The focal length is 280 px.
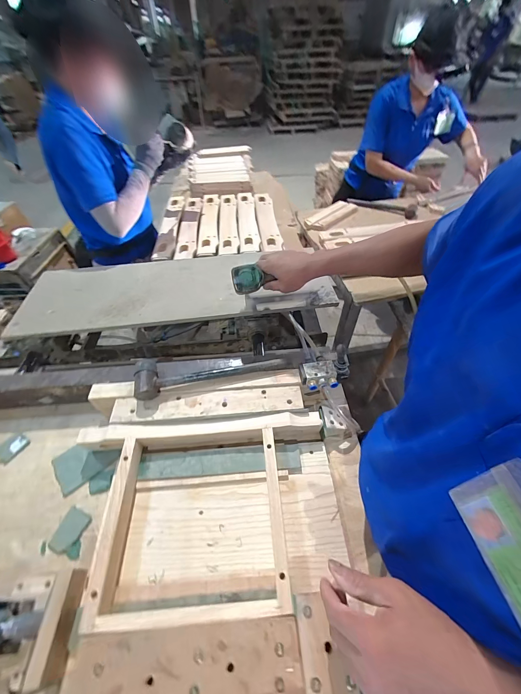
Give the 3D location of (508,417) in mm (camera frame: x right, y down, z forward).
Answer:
(175, 50, 197)

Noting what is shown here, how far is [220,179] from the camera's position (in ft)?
4.50

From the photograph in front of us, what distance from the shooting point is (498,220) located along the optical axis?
236mm

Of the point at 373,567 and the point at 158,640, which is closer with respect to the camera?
the point at 158,640

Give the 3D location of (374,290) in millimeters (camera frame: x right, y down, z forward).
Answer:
(378, -186, 924)

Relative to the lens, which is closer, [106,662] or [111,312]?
[106,662]

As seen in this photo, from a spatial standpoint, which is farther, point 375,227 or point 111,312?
point 375,227

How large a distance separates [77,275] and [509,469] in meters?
0.98

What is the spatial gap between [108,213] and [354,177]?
1402mm

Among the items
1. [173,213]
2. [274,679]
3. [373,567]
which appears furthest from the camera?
[173,213]

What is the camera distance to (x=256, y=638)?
1.198 ft

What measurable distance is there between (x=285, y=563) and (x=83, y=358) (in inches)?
27.11

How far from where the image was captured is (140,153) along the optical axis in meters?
0.83

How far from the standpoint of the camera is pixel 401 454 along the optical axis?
1.126 ft

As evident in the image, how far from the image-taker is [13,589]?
452 mm

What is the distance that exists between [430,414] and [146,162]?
0.99 meters

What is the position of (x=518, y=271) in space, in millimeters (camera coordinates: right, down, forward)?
(191, -56, 206)

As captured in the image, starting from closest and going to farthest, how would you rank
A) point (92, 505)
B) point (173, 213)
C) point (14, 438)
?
1. point (92, 505)
2. point (14, 438)
3. point (173, 213)

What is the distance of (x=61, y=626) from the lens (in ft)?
1.26

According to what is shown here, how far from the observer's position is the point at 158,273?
803 millimetres

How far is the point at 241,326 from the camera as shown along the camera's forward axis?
736 millimetres

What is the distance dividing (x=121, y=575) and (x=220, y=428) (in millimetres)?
276

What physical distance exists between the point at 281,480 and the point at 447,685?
1.080 feet
